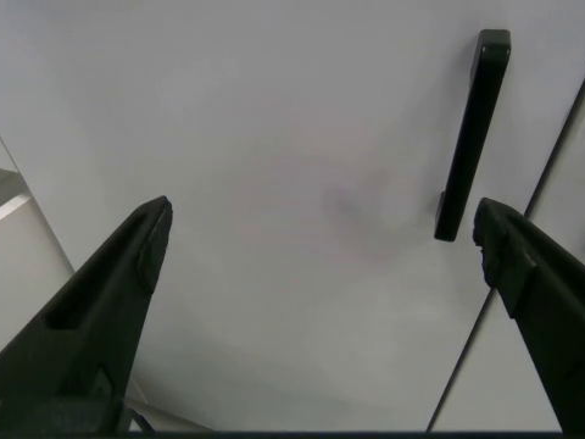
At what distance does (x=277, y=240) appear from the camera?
0.914 ft

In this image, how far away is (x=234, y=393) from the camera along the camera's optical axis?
449mm

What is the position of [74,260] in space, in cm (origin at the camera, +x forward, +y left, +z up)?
(40.9, 22.3, -4.2)

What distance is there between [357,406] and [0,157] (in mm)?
390

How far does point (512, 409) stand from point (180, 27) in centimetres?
34.3

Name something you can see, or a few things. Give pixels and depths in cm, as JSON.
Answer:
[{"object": "cabinet door", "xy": [300, 209], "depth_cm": 25.4}]

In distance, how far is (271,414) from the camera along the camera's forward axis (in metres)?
0.446

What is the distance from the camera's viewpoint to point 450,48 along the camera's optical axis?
0.169 m

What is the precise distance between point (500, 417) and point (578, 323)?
288 mm

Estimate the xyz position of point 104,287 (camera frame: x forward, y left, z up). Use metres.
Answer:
(0.085, 0.040, -0.014)

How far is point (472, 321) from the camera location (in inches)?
10.15

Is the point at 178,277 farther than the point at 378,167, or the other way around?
the point at 178,277

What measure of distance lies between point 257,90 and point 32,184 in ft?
0.832

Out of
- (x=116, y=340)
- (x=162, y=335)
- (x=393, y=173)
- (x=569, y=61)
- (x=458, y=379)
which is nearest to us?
(x=116, y=340)

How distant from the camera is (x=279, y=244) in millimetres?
280

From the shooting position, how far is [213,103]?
229mm

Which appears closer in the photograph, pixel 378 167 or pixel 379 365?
pixel 378 167

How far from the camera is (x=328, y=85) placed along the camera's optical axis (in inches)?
7.82
